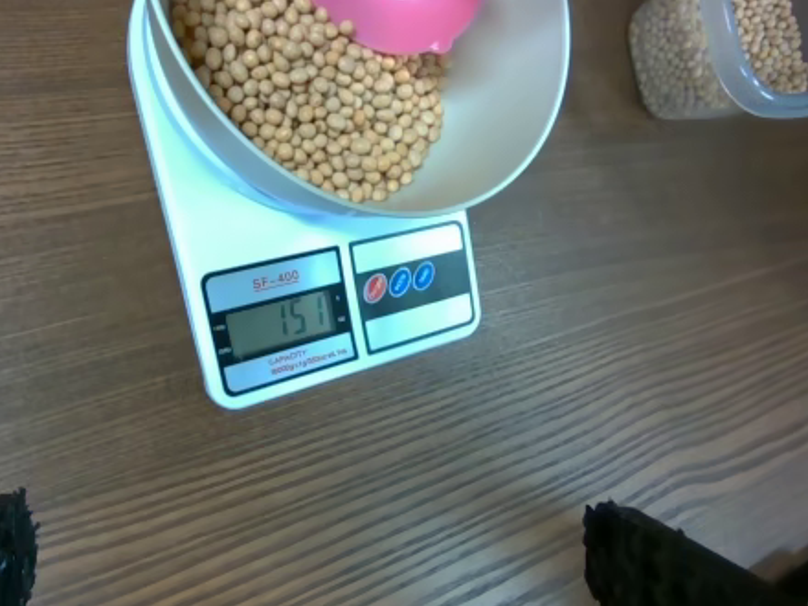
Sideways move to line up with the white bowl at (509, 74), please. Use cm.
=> 7.9 right
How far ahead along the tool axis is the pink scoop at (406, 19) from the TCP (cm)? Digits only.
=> 19.5
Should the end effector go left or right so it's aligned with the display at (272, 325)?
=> left
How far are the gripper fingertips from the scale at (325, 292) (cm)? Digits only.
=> 19.0
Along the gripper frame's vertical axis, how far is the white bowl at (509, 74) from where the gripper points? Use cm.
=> 5.5 up
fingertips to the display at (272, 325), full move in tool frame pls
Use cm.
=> 2.4 left; 4.8 down; 17.0 forward
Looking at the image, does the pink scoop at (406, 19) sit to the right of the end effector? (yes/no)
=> Yes
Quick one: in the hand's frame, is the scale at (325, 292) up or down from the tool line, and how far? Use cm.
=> 3.9 down
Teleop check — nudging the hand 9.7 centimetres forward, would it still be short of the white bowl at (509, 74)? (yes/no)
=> Yes
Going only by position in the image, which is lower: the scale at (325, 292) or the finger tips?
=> The finger tips
